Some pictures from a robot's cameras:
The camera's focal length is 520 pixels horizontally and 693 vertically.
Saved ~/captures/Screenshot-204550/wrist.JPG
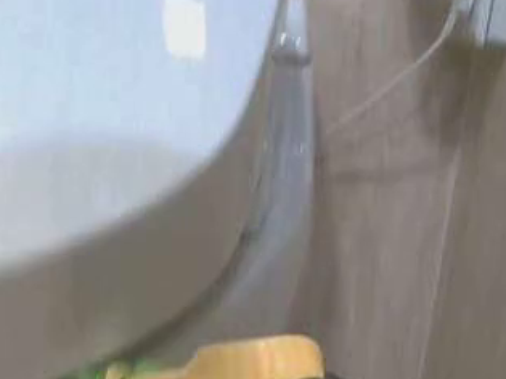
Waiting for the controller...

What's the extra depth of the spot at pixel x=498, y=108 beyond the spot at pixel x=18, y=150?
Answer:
roughly 37.3 centimetres
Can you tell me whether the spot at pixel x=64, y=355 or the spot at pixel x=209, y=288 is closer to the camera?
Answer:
the spot at pixel x=64, y=355
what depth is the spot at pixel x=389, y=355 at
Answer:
roughly 81.1 centimetres
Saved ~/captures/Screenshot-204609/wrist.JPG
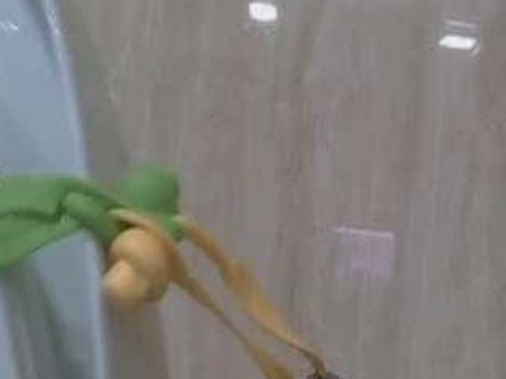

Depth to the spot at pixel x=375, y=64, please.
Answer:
roughly 60.0 centimetres
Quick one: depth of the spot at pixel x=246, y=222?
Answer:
roughly 60.5 centimetres
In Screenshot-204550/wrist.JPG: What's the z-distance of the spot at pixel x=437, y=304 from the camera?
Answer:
roughly 79.0 centimetres
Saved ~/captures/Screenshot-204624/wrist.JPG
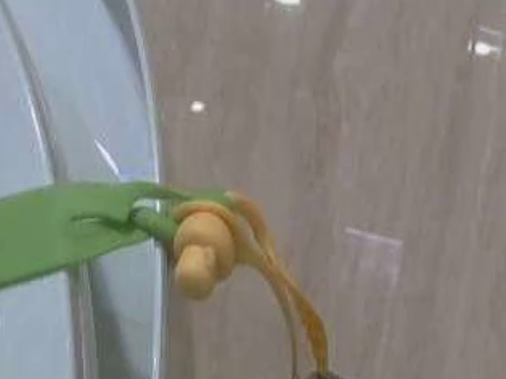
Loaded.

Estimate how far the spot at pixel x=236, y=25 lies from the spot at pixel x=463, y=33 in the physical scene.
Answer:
roughly 26.0 centimetres
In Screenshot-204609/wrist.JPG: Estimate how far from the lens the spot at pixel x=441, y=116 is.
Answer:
roughly 58.6 centimetres
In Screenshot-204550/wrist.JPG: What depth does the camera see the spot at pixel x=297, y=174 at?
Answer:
roughly 61.1 centimetres
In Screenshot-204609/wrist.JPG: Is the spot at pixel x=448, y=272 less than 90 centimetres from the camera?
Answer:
yes
